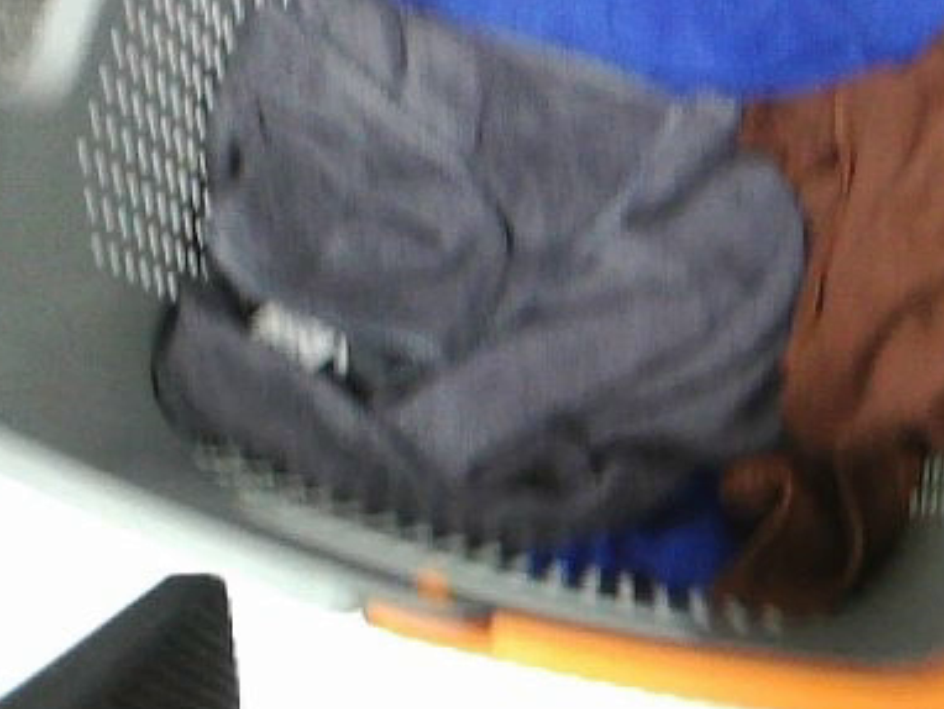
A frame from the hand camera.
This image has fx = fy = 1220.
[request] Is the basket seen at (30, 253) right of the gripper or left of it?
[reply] left
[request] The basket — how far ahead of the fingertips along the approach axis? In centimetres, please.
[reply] 18.2
